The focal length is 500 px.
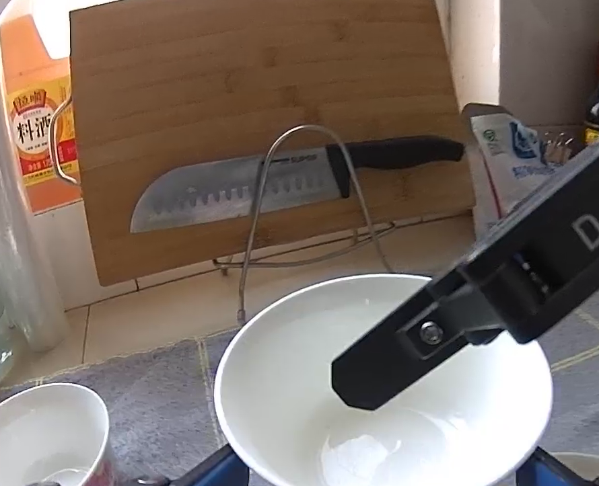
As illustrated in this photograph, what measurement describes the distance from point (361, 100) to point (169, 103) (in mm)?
167

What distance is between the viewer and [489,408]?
0.149 m

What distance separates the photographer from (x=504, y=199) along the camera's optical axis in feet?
1.617

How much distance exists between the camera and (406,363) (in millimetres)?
110

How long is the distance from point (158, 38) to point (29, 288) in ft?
0.780

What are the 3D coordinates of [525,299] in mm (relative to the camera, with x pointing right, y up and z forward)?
(39, -9, 81)

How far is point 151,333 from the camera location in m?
0.413

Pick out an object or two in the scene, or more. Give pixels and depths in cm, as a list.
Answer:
- cup (30,453): 25.6 cm

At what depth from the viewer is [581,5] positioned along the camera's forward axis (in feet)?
1.706

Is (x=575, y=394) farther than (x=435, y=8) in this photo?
No

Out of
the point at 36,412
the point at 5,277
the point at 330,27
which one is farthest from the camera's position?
the point at 330,27

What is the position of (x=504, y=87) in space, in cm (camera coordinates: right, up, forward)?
(23.0, 19.2, 54.0)

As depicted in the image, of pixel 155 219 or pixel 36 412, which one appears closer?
pixel 36 412

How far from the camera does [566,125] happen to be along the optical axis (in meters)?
0.579

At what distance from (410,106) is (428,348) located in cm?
38.2

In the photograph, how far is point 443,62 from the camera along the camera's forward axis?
0.461m

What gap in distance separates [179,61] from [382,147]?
19.0cm

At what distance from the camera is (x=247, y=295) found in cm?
44.7
